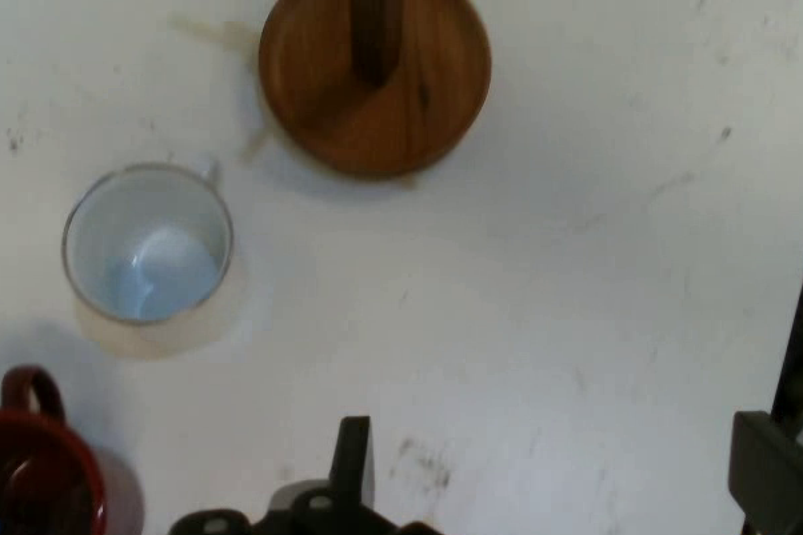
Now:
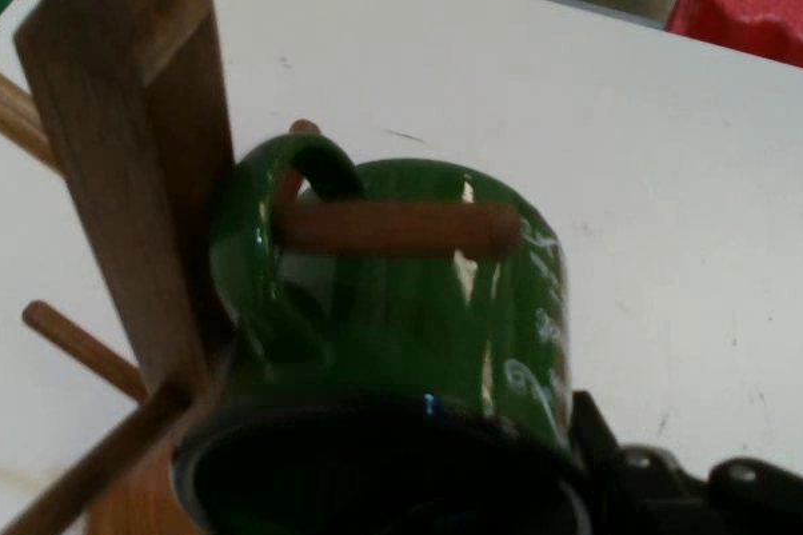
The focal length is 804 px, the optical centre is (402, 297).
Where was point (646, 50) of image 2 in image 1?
out of view
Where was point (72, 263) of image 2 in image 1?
out of view
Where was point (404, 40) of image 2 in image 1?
out of view
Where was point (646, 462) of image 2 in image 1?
on the gripper
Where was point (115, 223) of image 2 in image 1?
out of view
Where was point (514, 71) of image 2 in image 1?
out of view
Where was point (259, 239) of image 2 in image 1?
out of view
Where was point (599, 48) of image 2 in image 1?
out of view
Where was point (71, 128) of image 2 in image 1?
out of view
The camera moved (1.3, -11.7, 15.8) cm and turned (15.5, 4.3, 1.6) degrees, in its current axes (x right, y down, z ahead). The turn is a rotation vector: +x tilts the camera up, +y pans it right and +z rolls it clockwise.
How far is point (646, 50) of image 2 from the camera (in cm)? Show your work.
Same point in image 1: out of view, so can't triangulate
Estimated depth ≈ 59.9 cm
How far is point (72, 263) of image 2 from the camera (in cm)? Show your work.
Same point in image 1: out of view, so can't triangulate
Estimated depth ≈ 47.0 cm
